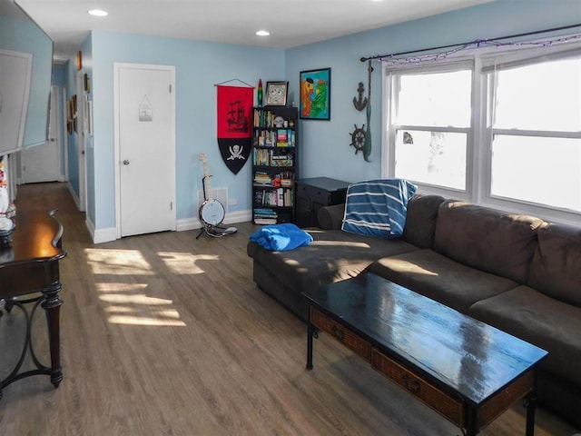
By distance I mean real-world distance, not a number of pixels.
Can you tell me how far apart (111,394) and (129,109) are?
3.64 meters

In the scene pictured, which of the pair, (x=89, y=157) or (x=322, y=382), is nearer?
(x=322, y=382)

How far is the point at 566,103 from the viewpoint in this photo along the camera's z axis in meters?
3.28

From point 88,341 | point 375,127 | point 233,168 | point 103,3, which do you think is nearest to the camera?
point 88,341

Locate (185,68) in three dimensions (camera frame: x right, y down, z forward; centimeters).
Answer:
(-124, -177, 554)

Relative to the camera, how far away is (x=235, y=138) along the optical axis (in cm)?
603

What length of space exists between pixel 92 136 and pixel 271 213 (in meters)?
2.33

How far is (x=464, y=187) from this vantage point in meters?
4.08

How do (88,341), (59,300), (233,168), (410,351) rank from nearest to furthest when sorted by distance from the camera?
(410,351), (59,300), (88,341), (233,168)

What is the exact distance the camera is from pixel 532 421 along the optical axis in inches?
79.5

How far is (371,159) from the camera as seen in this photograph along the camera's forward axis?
4934 mm

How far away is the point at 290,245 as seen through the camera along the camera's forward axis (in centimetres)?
362

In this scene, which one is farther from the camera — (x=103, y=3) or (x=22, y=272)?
(x=103, y=3)

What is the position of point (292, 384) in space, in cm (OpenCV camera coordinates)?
(1, 91, 256)

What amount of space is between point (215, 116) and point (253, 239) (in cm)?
260

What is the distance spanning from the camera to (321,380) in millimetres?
2605

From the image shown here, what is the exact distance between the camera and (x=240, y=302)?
3.65 m

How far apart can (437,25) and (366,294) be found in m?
2.67

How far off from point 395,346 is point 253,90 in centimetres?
466

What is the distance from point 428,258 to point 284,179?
2918 mm

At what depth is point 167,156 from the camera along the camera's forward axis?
5594mm

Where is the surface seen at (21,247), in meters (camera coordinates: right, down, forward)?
(-1.38, 0.15, 2.39)

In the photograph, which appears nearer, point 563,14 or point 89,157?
point 563,14
